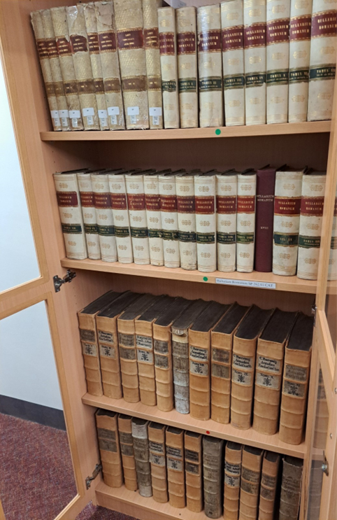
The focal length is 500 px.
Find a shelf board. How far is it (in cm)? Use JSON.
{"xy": [187, 131], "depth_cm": 143.7}
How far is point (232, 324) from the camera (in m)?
1.677
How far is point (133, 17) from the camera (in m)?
1.422
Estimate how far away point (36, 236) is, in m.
1.631
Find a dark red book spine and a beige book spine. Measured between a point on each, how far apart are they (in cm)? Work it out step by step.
Dark red book spine: at (265, 220), depth ≈ 149.2 cm
Beige book spine: at (82, 66), depth ≈ 152.7 cm
Difference in the image plane ≈ 72.3 cm
Depth difference = 152.7 − 149.2 = 3.5 cm
Total distance = √(difference in the image plane² + depth difference²) = √(72.3² + 3.5²) = 72.4 cm
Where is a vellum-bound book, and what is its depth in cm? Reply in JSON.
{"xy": [246, 365], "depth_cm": 160.7}
